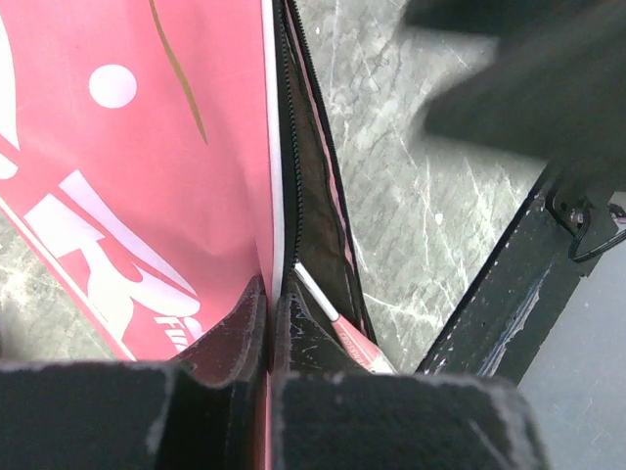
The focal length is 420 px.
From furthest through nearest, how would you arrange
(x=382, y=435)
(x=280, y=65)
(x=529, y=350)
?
1. (x=529, y=350)
2. (x=280, y=65)
3. (x=382, y=435)

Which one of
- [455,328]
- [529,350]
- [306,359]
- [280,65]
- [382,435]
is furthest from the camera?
[529,350]

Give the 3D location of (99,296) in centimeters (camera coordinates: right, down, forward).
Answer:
(-12.2, 3.5, 23.4)

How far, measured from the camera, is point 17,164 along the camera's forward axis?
22.0cm

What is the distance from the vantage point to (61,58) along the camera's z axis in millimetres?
205

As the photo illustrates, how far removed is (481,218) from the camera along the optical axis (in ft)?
1.28

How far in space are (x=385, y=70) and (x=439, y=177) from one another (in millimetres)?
100

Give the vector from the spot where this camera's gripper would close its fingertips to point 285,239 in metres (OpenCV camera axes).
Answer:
(0.004, -0.017, -0.024)

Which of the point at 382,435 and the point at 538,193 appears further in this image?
the point at 538,193

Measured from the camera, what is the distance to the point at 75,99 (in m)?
0.21

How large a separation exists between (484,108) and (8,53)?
0.763 ft

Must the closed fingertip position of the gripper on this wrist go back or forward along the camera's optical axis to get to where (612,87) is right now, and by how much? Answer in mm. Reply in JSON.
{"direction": "back", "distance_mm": 72}

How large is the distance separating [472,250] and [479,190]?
55 mm

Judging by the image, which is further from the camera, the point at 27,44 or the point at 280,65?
the point at 27,44

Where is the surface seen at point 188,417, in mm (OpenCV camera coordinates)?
(-12, 18, 40)

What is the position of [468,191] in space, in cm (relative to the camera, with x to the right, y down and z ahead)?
(13.7, -3.9, 37.9)

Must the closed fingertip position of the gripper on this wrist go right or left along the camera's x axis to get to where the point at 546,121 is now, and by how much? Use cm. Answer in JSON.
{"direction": "right", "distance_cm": 5.7}

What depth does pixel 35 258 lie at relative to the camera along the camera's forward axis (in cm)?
24.8

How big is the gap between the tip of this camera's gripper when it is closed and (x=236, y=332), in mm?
55

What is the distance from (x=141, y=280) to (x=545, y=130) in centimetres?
20.3

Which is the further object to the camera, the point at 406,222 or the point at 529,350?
the point at 529,350

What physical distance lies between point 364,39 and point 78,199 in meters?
0.23

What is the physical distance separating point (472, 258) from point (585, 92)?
1.098 feet

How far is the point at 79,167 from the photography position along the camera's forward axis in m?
0.22

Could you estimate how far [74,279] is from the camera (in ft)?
0.77

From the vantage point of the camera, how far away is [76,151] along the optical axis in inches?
8.61

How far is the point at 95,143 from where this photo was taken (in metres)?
0.22
